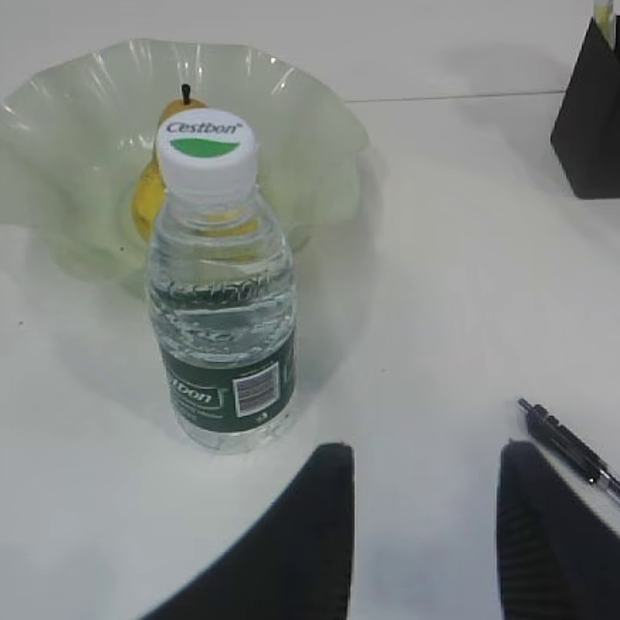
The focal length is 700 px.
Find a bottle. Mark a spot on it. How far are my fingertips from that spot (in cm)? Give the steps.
Where the fingertips would meet: at (427, 493), depth ≈ 12.0 cm
Bottle: at (222, 291), depth ≈ 26.1 cm
Ahead = object depth - fingertip depth = 26.1 - 12.0 = 14.1 cm
Right of the fingertips ≈ -7.4 cm
Down from the fingertips ≈ -3.9 cm
Straight-line distance = sqrt(ahead^2 + right^2 + down^2) = sqrt(14.1^2 + (-7.4)^2 + (-3.9)^2) = 16.4 cm
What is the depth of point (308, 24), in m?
0.616
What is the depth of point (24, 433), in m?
0.345
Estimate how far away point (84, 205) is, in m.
0.435
